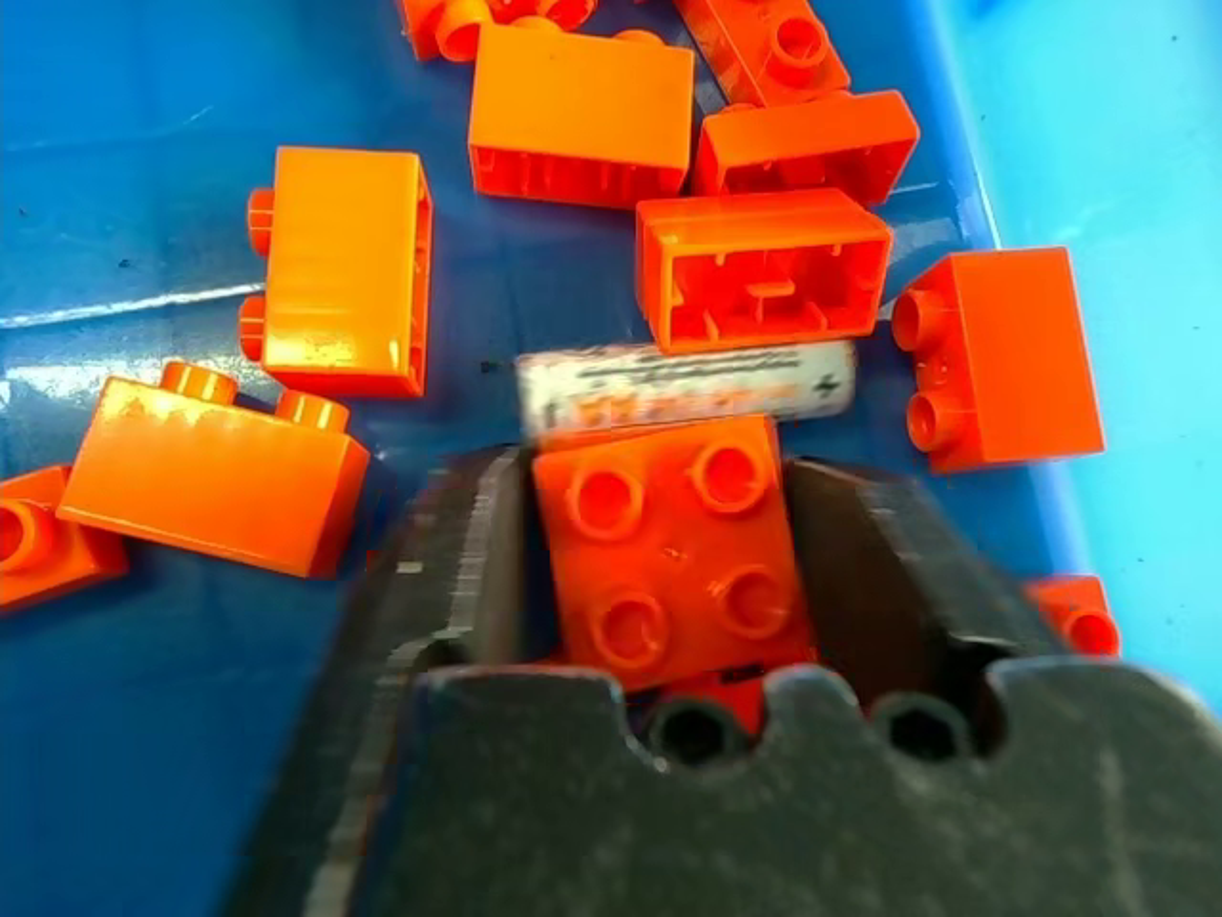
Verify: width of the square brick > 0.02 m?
Yes
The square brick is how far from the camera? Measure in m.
0.097
